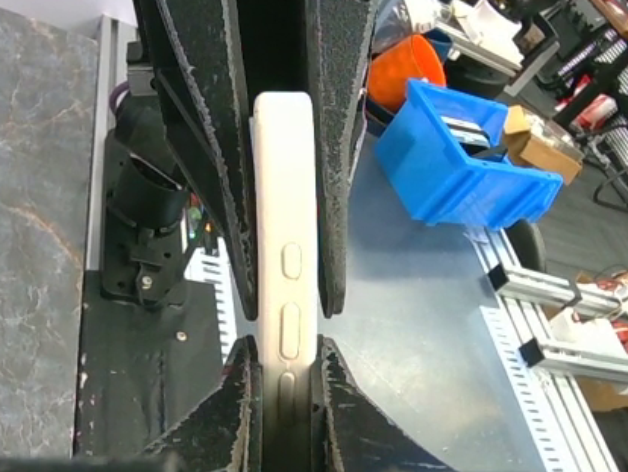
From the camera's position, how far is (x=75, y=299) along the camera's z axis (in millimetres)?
451

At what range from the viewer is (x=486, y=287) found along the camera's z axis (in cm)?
76.8

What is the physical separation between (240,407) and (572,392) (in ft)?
2.346

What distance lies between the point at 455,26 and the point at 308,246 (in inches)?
49.99

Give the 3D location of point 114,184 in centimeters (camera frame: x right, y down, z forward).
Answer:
(-17.6, -4.5, 52.2)

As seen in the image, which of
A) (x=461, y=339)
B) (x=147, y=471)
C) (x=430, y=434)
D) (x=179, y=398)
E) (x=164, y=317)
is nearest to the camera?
(x=147, y=471)

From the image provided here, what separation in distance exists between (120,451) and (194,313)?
5.39 inches

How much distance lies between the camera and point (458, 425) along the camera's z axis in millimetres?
579

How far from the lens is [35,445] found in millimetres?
368

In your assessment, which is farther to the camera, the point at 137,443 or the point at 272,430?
the point at 137,443

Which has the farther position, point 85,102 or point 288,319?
point 85,102

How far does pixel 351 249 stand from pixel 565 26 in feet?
13.075

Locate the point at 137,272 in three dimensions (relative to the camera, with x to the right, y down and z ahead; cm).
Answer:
(-14.6, 3.0, 48.6)

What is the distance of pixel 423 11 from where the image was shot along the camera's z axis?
82.3cm

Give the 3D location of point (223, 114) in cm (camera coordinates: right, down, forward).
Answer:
(-2.1, -2.8, 14.1)

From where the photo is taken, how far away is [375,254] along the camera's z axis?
689mm

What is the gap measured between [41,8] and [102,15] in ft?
0.222

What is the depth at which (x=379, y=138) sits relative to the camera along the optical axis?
2.698 feet

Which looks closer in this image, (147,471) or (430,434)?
(147,471)

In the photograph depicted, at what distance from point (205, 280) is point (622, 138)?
4.167 m

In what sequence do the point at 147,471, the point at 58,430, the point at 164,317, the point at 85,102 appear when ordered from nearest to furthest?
the point at 147,471 → the point at 58,430 → the point at 164,317 → the point at 85,102

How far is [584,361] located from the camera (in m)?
0.731

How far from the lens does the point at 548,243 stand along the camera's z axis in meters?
2.953
